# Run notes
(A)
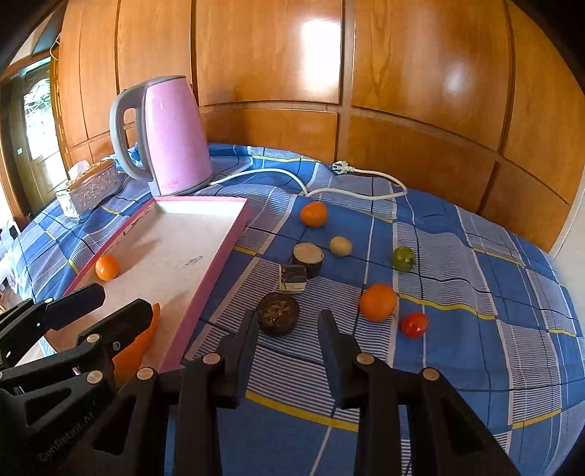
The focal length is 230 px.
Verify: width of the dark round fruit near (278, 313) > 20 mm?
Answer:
yes
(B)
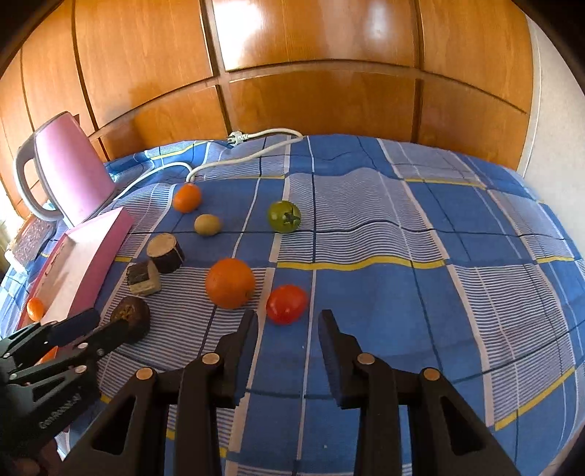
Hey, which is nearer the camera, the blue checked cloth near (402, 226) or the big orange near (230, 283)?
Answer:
the big orange
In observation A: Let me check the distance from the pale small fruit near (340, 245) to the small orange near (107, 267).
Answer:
about 305 mm
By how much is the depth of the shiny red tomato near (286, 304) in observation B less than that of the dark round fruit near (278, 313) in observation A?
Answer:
44 mm
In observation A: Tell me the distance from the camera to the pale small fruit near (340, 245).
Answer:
about 278 mm
